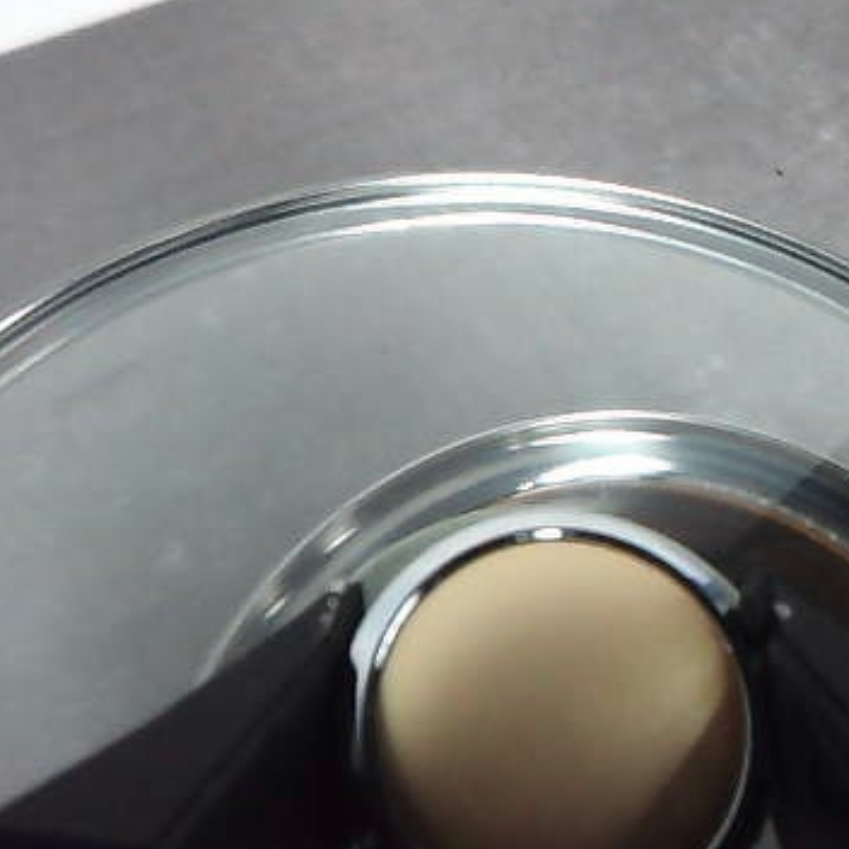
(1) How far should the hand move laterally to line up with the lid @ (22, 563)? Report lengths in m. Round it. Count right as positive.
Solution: -0.22
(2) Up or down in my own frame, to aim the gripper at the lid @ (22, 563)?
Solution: down
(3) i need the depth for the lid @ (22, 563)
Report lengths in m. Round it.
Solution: 0.46
